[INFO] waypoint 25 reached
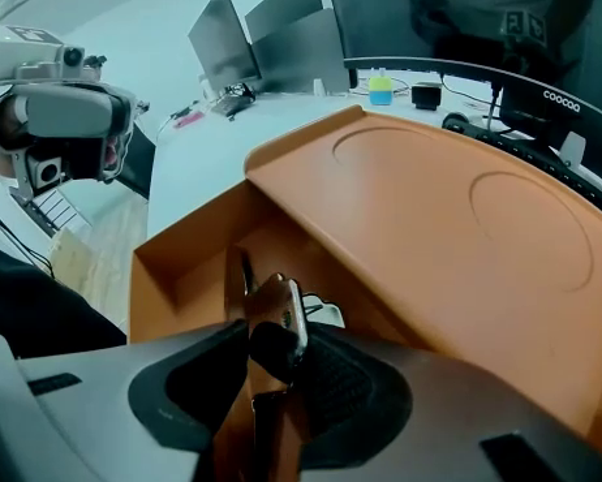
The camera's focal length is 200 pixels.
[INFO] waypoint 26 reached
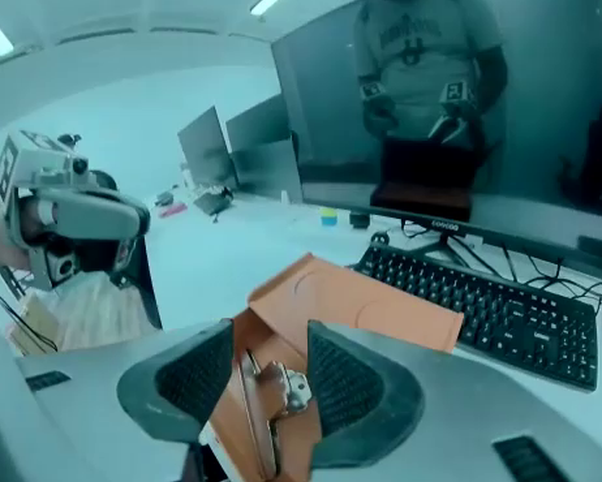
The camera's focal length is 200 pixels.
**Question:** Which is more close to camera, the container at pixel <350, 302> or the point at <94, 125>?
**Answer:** The container at pixel <350, 302>.

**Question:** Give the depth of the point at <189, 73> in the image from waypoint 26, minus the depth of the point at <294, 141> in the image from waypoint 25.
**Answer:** 212.7 cm.

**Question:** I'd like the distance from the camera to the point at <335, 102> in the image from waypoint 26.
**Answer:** 30.7 cm.

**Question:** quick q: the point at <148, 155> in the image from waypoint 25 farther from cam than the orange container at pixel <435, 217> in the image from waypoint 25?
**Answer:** Yes.

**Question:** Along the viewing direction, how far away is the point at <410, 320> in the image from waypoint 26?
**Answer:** 21.9 cm.

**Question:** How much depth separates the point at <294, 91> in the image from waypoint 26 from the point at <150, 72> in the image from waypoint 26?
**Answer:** 152.5 cm.

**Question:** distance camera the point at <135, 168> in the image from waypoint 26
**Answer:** 215.6 cm.

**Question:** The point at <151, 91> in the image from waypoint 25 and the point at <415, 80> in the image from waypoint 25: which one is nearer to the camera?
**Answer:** The point at <415, 80> in the image from waypoint 25.

